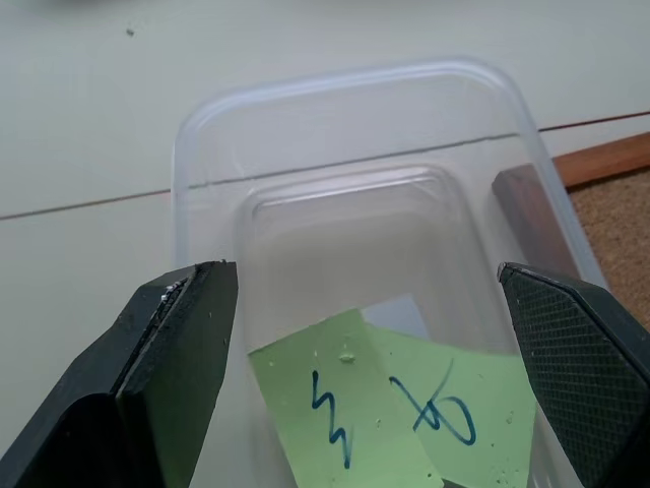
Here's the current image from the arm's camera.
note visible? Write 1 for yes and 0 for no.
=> 1
